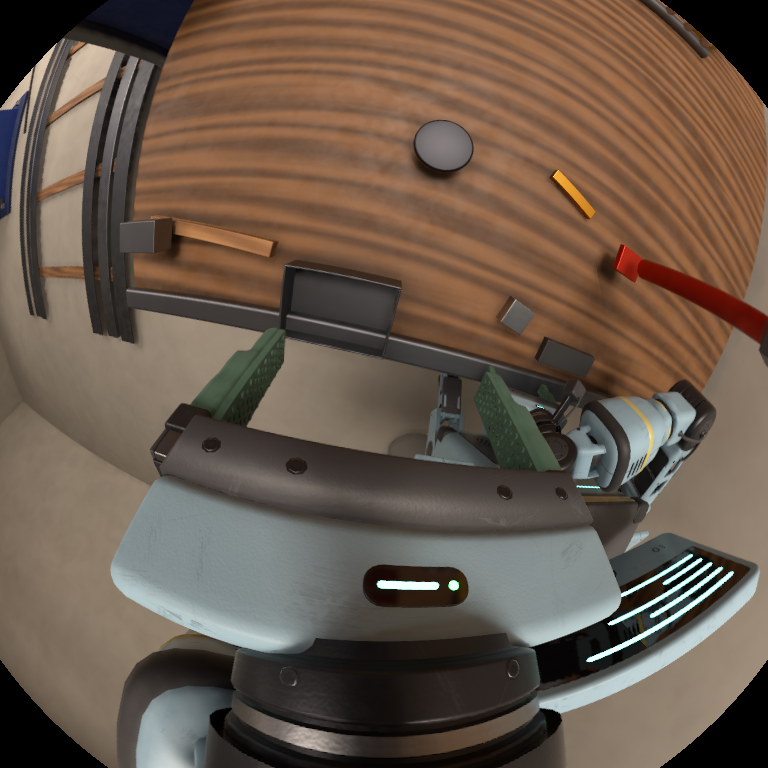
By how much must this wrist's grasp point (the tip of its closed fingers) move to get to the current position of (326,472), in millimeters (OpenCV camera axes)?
(-13, 29, -94)

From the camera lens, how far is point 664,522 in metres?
0.585

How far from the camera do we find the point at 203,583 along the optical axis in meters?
0.031

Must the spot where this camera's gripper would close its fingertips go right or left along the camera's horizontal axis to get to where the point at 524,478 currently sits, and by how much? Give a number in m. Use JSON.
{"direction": "right", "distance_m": 0.038}

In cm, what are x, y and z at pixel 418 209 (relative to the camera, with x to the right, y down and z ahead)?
(5.5, -27.7, 39.2)

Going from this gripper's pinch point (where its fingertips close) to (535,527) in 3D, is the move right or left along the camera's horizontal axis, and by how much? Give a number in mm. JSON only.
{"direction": "right", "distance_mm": 35}

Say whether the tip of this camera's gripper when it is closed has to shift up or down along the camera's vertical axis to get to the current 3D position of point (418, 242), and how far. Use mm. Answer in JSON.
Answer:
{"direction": "up", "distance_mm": 220}

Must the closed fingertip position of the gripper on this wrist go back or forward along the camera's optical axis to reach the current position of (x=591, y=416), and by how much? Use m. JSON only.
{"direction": "forward", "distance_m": 0.155}

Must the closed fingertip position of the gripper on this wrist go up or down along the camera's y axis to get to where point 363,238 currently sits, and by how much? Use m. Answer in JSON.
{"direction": "up", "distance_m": 0.228}

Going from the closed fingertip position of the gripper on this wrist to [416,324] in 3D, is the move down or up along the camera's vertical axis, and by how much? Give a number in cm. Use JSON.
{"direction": "up", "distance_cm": 9.7}

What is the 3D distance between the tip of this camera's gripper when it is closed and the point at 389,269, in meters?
0.348

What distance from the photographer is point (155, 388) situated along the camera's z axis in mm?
1772

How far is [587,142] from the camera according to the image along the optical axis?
27.9 cm

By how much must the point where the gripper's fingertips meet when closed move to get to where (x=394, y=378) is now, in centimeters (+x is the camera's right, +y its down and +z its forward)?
(5.9, -2.2, 146.6)

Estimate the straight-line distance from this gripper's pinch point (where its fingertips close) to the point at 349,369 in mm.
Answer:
1464

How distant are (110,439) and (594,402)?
4122 millimetres

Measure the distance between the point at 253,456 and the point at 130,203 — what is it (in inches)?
85.50

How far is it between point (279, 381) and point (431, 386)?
0.918m

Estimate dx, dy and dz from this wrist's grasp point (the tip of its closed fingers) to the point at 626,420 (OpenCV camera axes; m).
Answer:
(0.303, 0.055, 0.112)

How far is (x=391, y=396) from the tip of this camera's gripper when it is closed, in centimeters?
153.7
